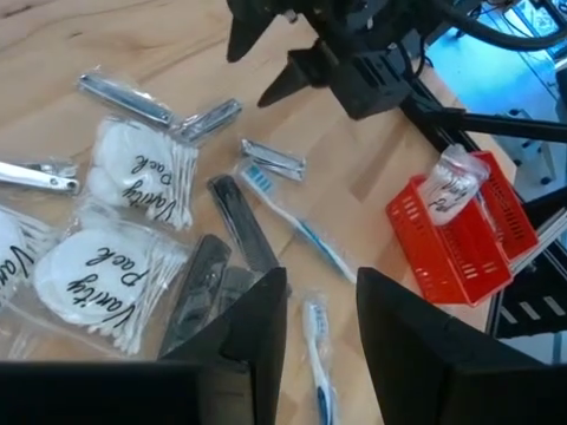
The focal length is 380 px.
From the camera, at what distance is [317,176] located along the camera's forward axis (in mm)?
425

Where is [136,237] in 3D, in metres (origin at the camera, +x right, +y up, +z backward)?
(-0.104, -0.018, -0.272)

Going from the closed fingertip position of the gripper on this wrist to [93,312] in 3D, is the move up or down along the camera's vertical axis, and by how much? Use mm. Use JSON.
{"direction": "down", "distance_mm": 41}

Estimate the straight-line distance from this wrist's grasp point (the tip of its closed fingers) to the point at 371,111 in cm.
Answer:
15.5

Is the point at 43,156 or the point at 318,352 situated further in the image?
the point at 318,352

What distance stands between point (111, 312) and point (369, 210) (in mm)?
301

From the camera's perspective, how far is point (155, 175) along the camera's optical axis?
11.53 inches

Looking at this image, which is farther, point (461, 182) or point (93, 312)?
point (461, 182)

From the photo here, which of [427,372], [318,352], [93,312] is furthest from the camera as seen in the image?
[318,352]

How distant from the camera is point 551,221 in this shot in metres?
0.54

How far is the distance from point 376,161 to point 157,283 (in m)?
0.33

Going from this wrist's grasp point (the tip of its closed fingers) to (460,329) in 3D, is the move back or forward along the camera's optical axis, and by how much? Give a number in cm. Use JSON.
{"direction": "back", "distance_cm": 4.2}

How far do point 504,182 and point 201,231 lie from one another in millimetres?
457

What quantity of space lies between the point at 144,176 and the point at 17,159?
87 mm

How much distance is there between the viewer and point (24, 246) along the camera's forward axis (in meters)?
0.24

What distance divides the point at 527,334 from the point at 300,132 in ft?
1.97

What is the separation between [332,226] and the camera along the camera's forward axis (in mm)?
406

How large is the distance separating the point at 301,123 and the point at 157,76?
16.5cm

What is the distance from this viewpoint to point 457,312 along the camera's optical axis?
457 mm

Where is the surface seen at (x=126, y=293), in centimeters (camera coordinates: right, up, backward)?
(-10.0, -5.2, -24.7)

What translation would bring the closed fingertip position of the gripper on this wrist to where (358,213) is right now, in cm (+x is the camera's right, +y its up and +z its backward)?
(7.3, 1.9, -32.8)

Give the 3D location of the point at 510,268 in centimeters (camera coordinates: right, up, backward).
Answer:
(27.5, -6.8, -45.3)

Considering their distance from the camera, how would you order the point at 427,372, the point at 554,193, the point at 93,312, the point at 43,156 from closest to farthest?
the point at 427,372
the point at 93,312
the point at 43,156
the point at 554,193

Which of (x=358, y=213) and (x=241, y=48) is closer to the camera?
(x=241, y=48)

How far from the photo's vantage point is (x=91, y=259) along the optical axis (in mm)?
242

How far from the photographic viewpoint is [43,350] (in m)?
0.23

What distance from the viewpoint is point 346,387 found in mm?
336
